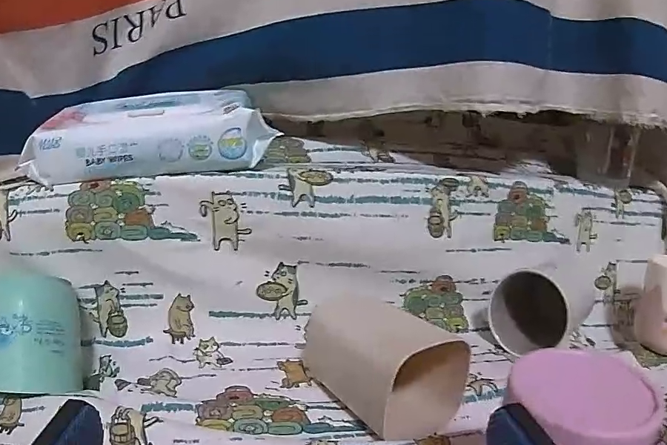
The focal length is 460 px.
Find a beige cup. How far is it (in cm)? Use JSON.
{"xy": [387, 371], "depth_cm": 25.2}
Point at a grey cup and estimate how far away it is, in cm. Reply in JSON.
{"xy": [535, 313], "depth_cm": 41.6}
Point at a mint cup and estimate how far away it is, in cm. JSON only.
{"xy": [31, 334], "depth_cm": 29.1}
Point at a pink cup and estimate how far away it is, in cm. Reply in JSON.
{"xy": [583, 415], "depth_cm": 12.0}
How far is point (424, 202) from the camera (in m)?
0.401
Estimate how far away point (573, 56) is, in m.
0.404
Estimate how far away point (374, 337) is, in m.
0.280
